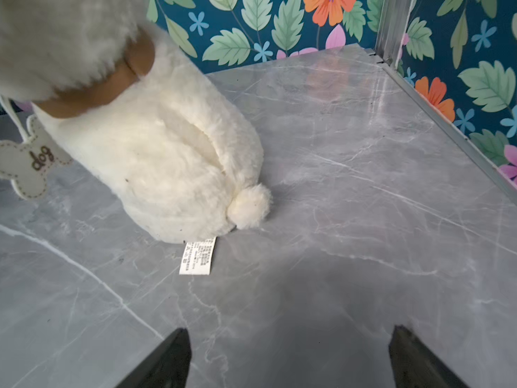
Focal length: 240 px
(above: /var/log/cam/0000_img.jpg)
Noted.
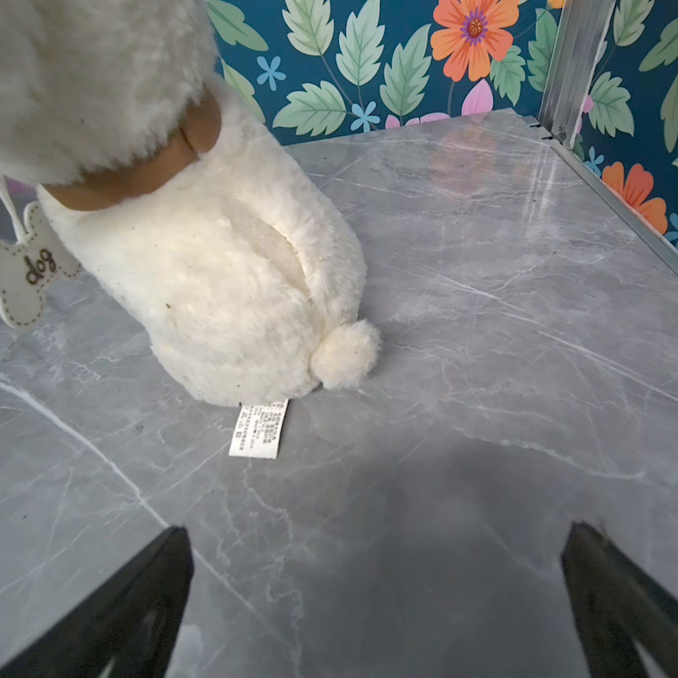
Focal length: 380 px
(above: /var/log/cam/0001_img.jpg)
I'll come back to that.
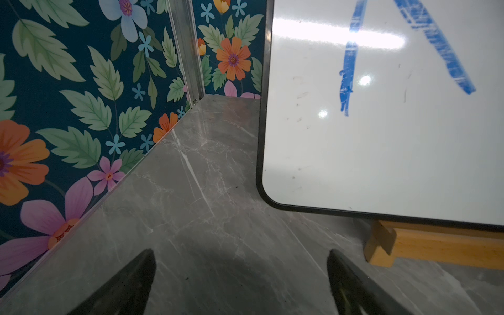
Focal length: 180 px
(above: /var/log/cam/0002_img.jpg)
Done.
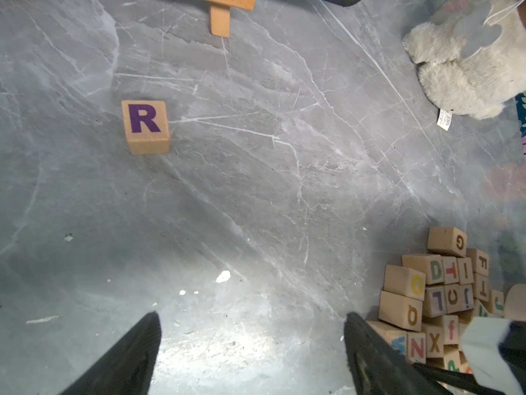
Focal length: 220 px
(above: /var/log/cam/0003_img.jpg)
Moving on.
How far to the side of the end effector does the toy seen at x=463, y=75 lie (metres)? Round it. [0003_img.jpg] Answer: Maybe 0.29m right.
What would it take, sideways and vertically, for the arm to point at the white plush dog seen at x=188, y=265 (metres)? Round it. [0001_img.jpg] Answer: You'd go 0.07m left and 0.05m up.
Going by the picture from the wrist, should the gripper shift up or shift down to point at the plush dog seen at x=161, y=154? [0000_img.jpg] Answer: Should be up.
